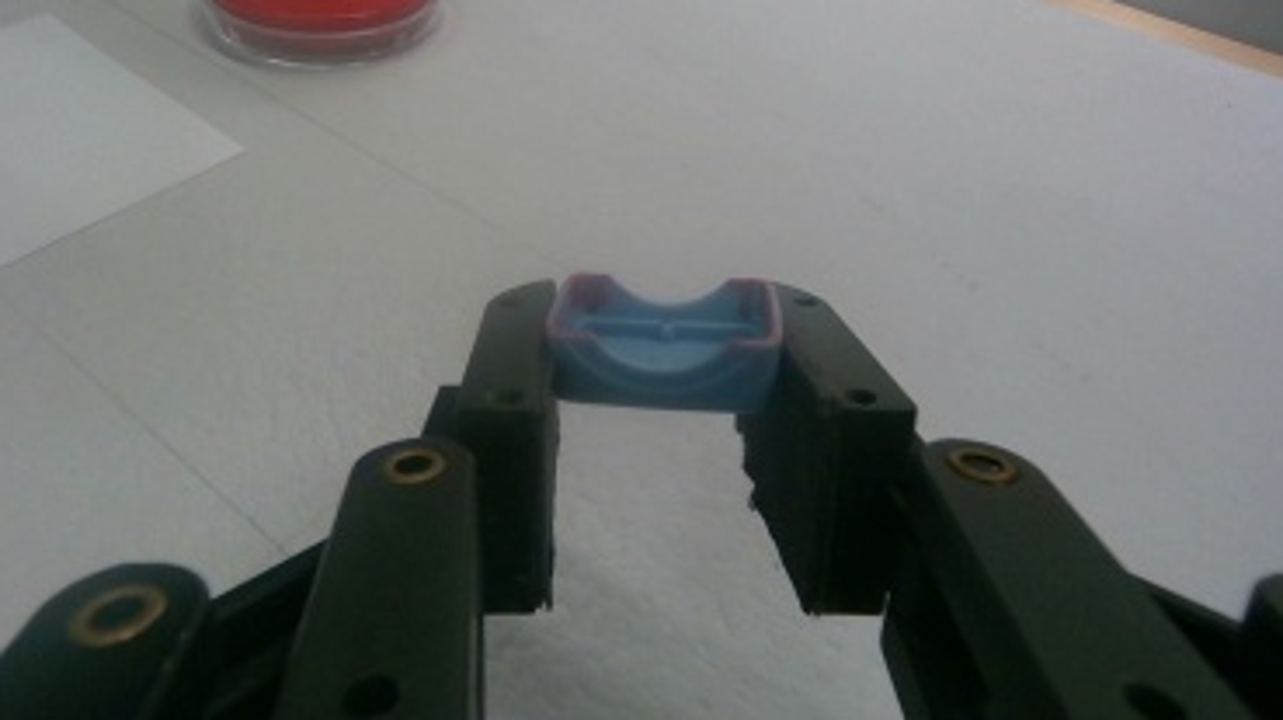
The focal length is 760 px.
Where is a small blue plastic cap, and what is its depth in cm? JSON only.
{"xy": [665, 353], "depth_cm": 7.4}
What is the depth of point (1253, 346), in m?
0.202
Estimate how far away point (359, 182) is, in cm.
20.5
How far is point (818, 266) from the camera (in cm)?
20.4
